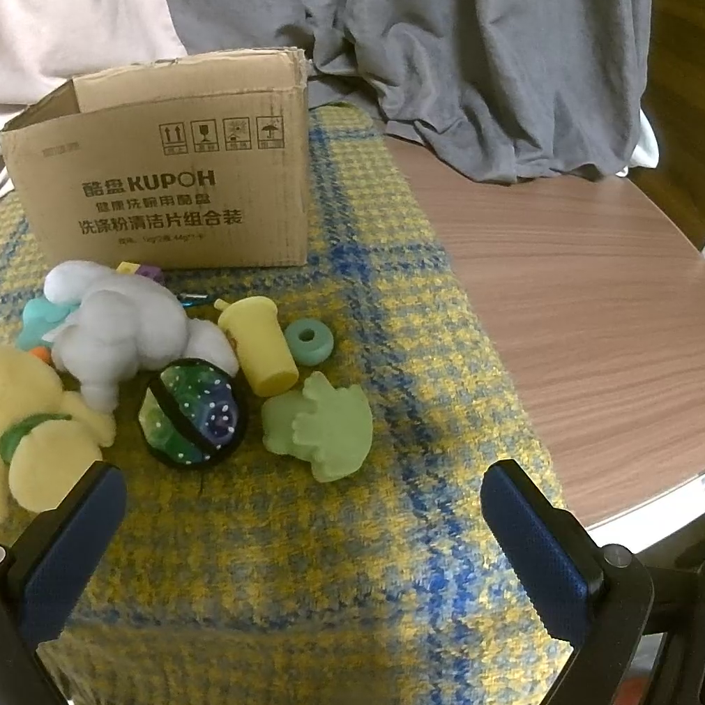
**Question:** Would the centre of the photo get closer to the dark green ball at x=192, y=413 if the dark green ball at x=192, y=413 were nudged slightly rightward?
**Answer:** yes

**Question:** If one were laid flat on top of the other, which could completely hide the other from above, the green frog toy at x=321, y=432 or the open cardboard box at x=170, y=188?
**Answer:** the open cardboard box

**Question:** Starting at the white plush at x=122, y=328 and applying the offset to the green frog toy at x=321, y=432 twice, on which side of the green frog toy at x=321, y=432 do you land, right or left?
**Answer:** right

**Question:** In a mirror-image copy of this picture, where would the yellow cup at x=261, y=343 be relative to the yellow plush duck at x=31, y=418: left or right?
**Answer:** left

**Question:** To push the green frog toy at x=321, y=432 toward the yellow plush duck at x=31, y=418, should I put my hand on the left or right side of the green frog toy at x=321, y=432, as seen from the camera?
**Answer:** right

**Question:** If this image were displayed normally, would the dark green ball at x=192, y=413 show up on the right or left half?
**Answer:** left

